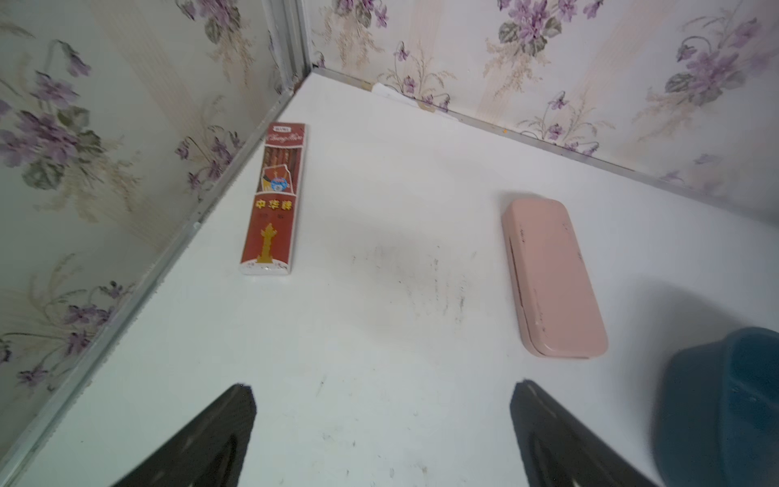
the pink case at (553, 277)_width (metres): 0.08
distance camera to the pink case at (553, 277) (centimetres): 28
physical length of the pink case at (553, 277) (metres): 0.16
